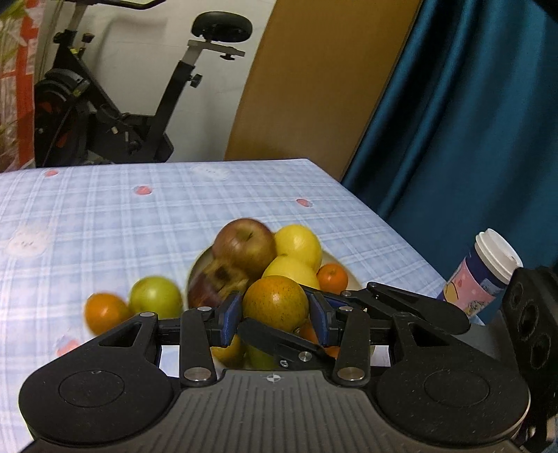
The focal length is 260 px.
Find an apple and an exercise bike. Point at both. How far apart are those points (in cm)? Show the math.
Apple: pixel (244, 241), depth ≈ 23.5 cm
Exercise bike: pixel (78, 121), depth ≈ 75.2 cm
Gap across the image ≈ 89.3 cm
Depth gap = 75.2 - 23.5 = 51.7 cm
Total distance = sqrt(gap across the image^2 + depth gap^2) = sqrt(89.3^2 + 51.7^2) = 103.2 cm
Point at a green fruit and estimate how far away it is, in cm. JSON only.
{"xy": [153, 293], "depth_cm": 18.1}
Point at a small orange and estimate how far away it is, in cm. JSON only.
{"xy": [105, 310], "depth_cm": 15.8}
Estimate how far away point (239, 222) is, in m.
0.249
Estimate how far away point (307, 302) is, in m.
0.147
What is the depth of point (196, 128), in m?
1.120
